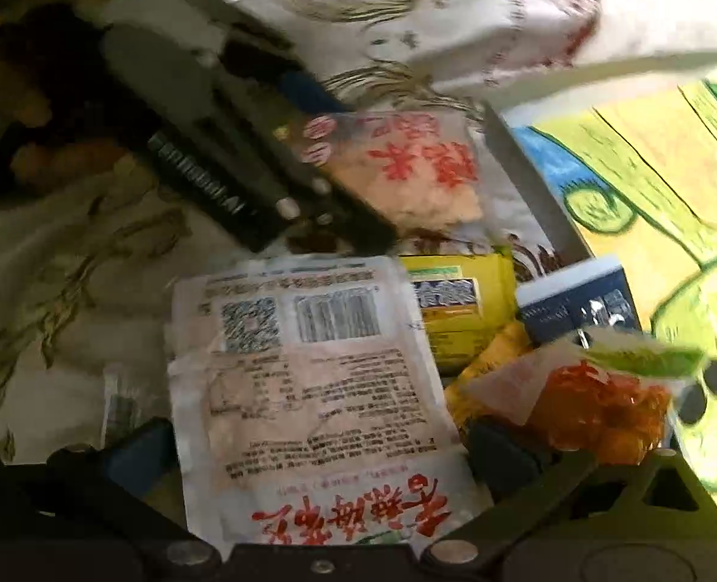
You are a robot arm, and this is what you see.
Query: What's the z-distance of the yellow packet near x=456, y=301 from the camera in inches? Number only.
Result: 7.2
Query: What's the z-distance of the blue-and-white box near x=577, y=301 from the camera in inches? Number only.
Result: 6.3
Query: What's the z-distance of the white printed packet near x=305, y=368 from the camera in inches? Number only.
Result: 6.2
